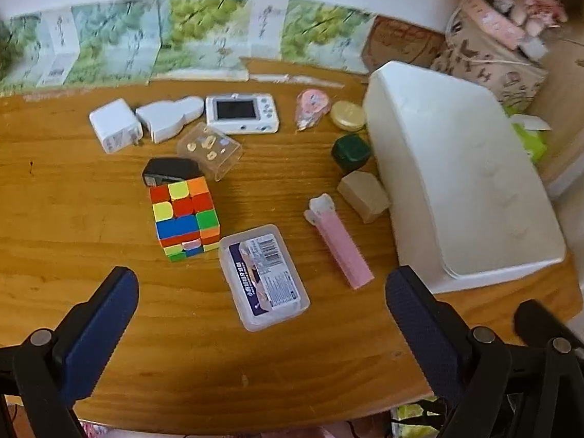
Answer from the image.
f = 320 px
Is the beige block located at x=360, y=188's width under 2 cm? (yes/no) Answer: No.
camera to the white bin distance pls
Give it in cm. Answer: 38.5 cm.
Find the real distance, not the image one, between the beige block located at x=360, y=188 and the white bin located at x=471, y=211. Give it in cm. Answer: 19.8 cm.
In this picture, how far from the camera is the beige block located at x=360, y=188 (cm)? Answer: 35.2 cm.
